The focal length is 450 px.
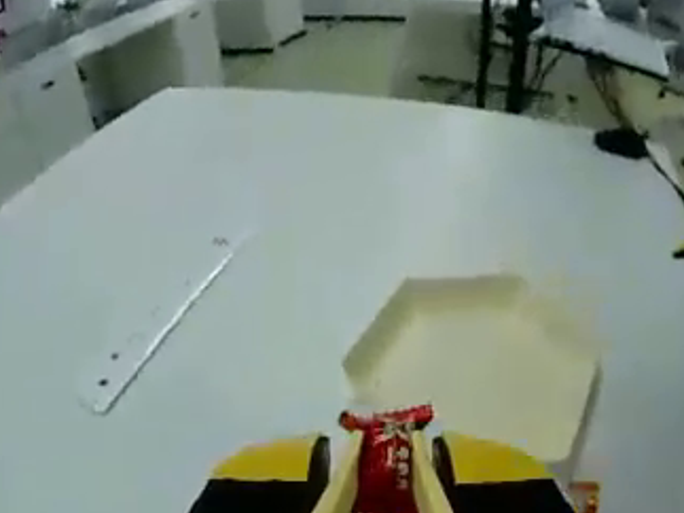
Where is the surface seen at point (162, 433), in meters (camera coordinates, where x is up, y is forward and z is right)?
(-0.160, 0.361, -0.165)

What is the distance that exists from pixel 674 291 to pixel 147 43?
319.3cm

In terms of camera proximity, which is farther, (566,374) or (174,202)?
(174,202)

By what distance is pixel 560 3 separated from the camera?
76.7 cm

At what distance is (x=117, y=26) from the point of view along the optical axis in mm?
2593

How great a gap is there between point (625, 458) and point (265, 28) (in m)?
4.34

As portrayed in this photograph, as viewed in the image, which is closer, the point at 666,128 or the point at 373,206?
the point at 373,206

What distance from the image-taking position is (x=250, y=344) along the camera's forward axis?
43.2 cm

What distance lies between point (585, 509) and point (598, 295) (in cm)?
24.3

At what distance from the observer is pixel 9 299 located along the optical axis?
51.6 centimetres

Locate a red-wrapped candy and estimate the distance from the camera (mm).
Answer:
[388, 458], 120 mm

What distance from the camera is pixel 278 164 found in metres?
0.70

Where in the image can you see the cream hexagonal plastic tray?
(479, 359)

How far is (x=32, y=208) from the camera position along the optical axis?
2.302 ft

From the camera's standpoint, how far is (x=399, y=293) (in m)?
0.42

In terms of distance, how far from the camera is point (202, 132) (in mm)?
829

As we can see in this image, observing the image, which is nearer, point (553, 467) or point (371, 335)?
point (553, 467)

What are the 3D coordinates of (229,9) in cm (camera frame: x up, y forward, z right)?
(237.7, 379.0, -113.1)

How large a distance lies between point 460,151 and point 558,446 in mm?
495
